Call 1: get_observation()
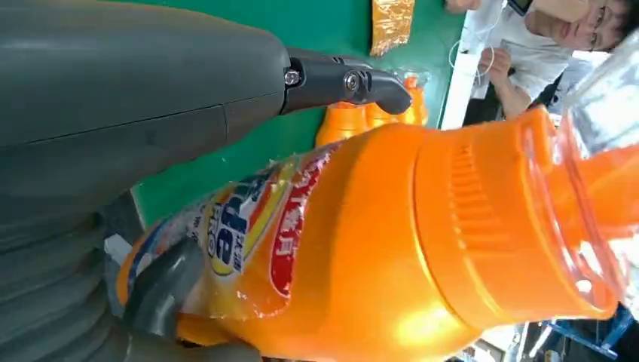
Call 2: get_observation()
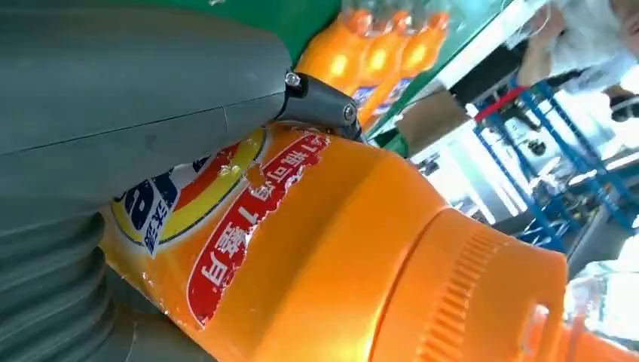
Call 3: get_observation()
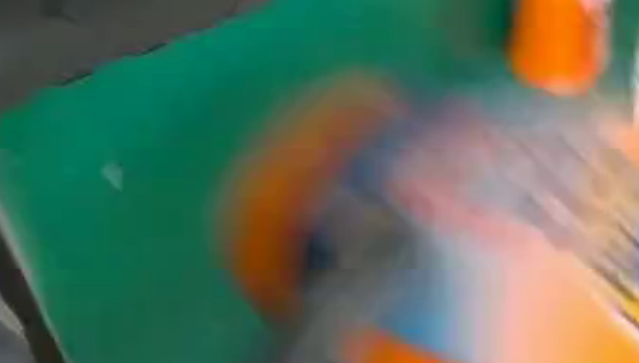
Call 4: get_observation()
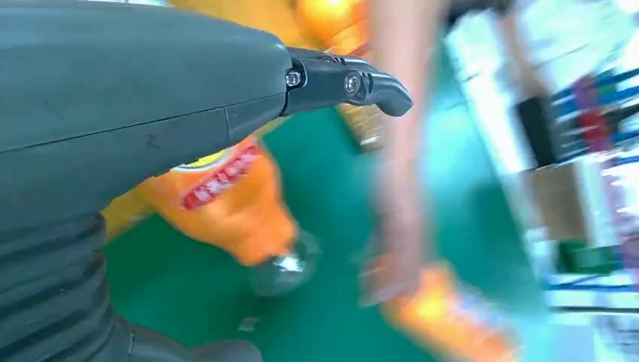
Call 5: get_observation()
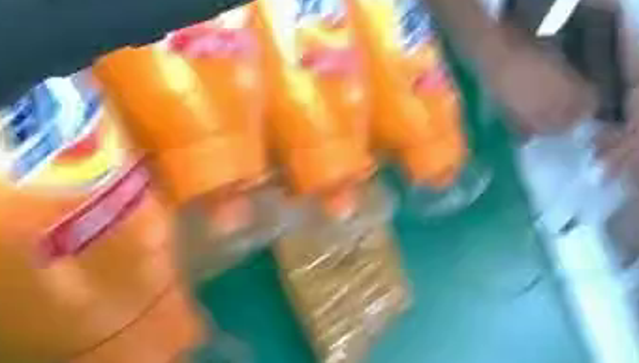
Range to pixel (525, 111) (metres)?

0.758 m

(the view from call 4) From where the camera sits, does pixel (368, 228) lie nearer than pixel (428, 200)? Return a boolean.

true

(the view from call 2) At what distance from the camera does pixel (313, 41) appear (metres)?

0.368 m

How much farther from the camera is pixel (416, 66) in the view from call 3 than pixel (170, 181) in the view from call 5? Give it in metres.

0.144 m

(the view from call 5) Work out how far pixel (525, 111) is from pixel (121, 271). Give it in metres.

0.529 m

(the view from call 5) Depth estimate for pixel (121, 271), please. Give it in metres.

0.312 m

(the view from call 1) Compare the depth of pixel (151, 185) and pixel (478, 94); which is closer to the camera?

pixel (151, 185)

